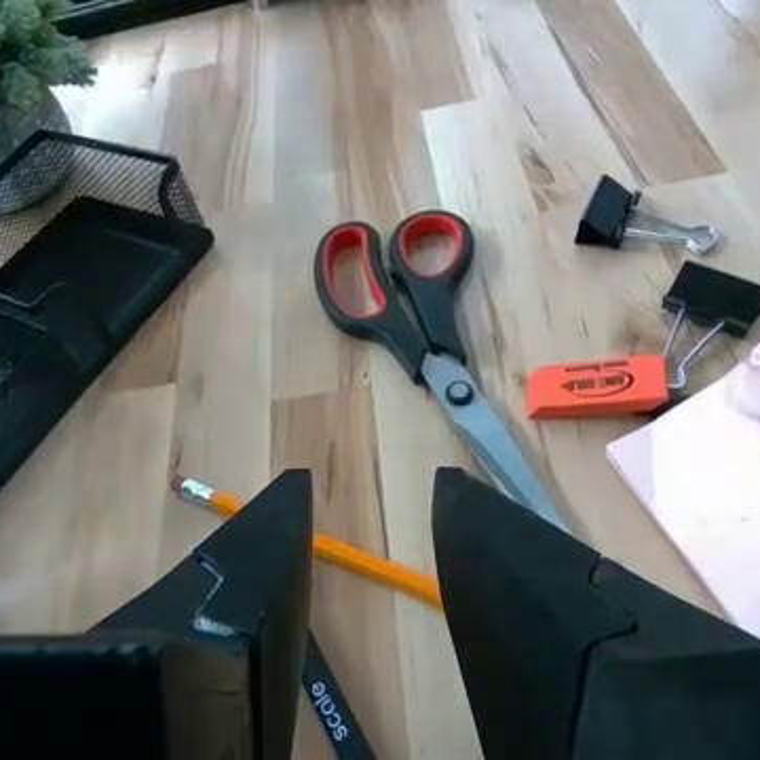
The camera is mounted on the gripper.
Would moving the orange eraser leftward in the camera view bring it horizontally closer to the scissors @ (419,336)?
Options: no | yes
yes
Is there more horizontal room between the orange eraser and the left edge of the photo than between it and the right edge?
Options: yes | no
yes
